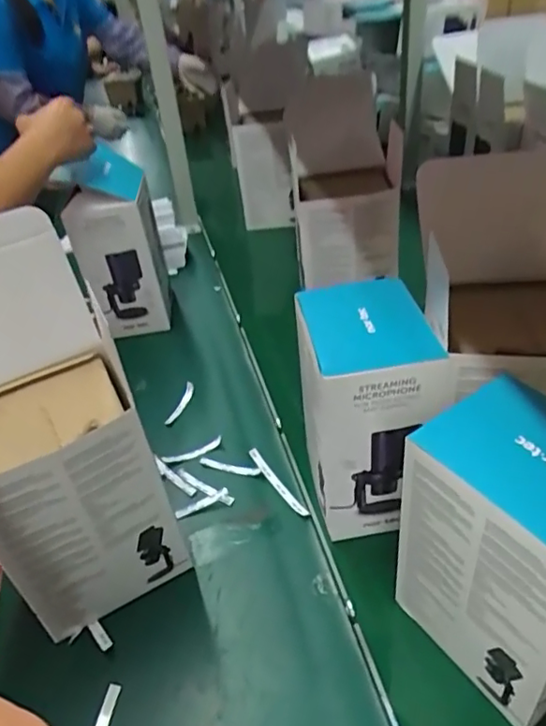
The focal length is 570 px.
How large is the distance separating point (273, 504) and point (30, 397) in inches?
11.94

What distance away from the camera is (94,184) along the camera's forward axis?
33.40 inches

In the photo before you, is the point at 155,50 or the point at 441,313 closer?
the point at 441,313

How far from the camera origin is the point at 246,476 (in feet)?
2.302

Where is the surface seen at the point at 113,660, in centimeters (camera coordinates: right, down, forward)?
(-15.0, 28.0, 53.2)

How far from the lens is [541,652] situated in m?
0.386

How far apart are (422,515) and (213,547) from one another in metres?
0.273

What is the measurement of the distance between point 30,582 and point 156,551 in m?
0.118

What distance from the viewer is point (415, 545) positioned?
483 mm

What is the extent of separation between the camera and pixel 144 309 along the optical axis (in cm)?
95.3

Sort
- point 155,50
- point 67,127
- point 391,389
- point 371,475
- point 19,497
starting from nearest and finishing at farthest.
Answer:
point 19,497 → point 391,389 → point 371,475 → point 67,127 → point 155,50

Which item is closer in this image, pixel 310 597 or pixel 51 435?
pixel 51 435

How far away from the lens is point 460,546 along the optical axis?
41.8 cm

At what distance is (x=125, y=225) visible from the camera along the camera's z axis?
85.4 centimetres

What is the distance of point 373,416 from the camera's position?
52.2 cm

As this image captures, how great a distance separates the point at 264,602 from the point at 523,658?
0.835 feet

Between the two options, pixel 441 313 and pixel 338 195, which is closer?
pixel 441 313

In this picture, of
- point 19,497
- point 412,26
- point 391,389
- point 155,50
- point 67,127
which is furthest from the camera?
point 412,26

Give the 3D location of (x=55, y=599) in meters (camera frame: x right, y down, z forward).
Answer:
(-0.201, 0.219, 0.523)

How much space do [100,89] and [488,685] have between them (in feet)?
8.036

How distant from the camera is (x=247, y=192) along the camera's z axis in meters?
1.273

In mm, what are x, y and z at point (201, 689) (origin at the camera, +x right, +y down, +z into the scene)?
(-64, 295, 510)

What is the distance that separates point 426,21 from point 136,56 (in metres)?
0.867
